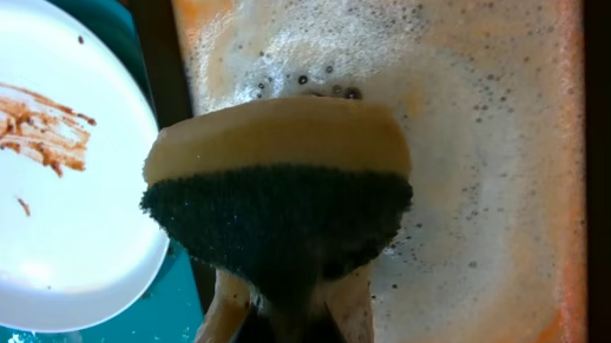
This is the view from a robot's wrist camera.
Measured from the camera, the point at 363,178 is 7.9 centimetres away.
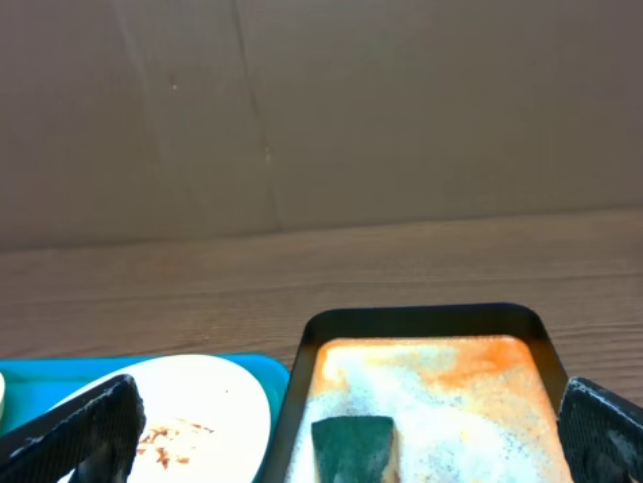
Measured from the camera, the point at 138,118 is 61.0 centimetres away.
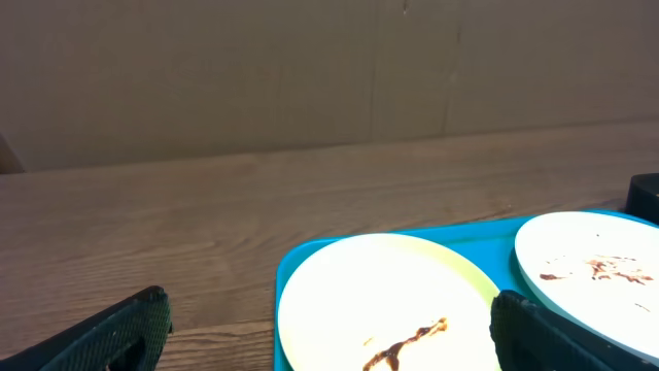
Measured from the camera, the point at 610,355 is 6.1 centimetres away.
